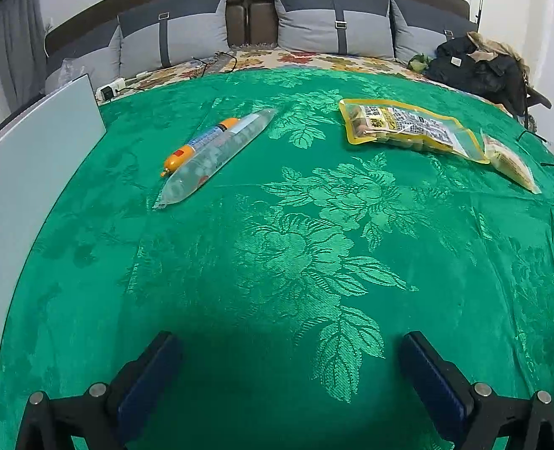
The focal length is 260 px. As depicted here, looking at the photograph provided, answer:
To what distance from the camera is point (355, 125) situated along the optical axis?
0.722 feet

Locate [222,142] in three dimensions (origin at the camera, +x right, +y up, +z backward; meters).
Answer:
(-0.044, 0.068, -0.201)

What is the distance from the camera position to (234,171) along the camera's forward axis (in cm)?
19.8

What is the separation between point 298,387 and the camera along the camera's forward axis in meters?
0.09

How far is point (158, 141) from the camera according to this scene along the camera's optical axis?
0.821 ft

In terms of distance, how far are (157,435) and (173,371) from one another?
1.30 inches

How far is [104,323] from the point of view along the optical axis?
4.48 inches

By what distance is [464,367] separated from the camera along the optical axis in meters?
0.09

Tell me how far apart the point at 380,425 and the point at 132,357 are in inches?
4.74

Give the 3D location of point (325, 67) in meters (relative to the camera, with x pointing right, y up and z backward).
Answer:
(0.150, 0.532, -0.738)

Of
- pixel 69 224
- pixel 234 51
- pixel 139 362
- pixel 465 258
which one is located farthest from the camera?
pixel 234 51

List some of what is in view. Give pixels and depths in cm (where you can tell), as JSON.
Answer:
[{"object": "white board", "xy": [11, 188]}, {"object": "black jacket", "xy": [478, 67]}, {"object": "green floral cloth", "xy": [306, 243], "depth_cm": 14.7}, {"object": "pale yellow packet", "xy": [509, 161]}, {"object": "orange sausage stick", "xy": [201, 143], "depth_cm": 21.0}, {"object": "long clear packet", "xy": [217, 157]}]

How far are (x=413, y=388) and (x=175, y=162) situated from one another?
0.22 m

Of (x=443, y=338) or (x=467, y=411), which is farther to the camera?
(x=443, y=338)

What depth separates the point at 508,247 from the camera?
0.14m

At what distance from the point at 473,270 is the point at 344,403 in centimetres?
11.5

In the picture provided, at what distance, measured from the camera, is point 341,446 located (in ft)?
0.24

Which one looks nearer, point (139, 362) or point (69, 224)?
point (139, 362)
